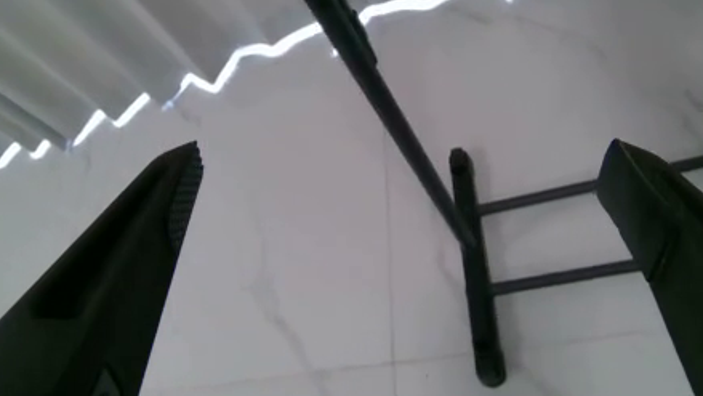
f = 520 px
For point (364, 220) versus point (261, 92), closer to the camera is point (364, 220).
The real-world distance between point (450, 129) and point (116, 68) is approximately 0.9 meters.
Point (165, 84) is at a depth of 1.4 meters.
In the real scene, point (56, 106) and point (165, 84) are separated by 0.3 meters, point to point.
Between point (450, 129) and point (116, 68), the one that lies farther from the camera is point (116, 68).
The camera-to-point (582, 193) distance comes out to 0.8 meters.
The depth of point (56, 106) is 1.4 meters.
